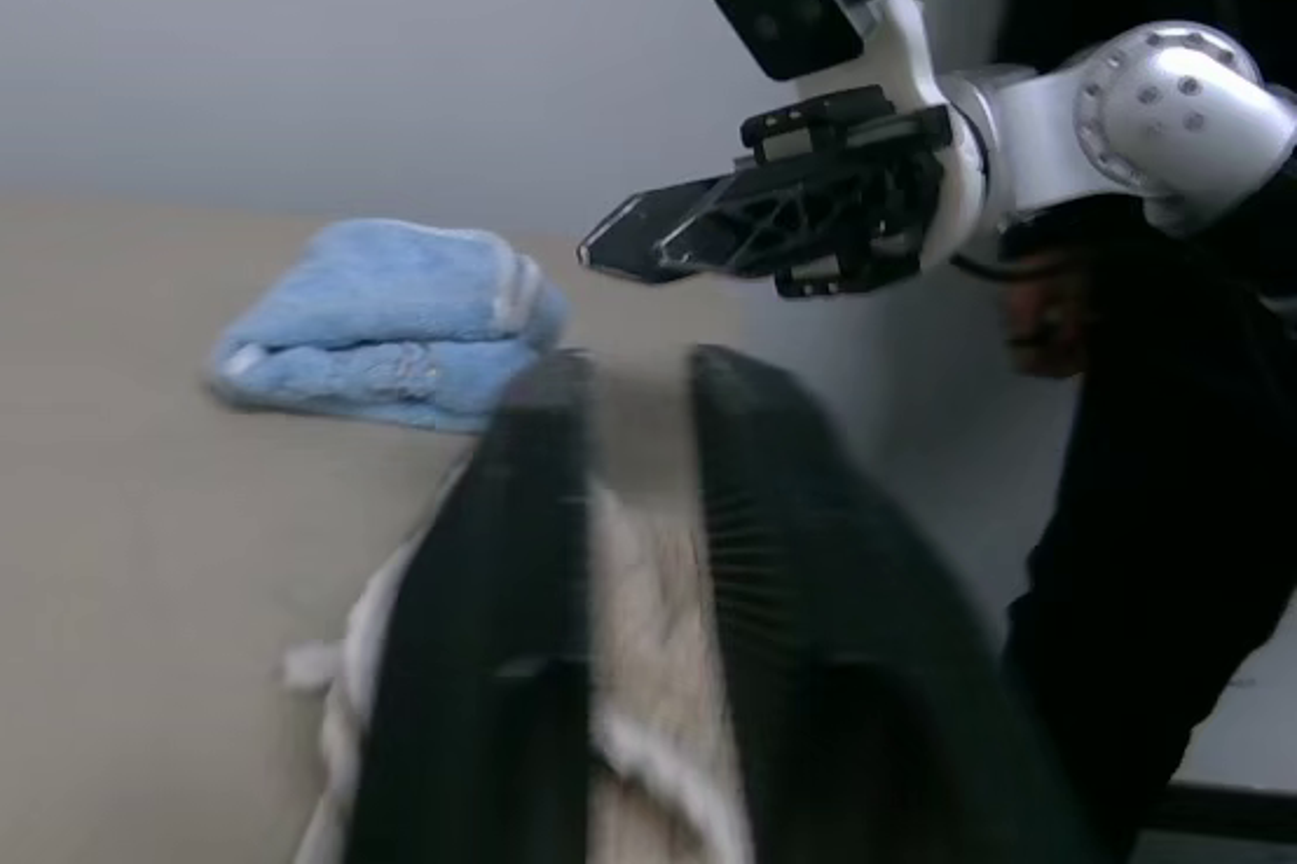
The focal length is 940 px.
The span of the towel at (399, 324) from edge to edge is 5.9 inches.
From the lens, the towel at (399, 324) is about 16.9 inches away.
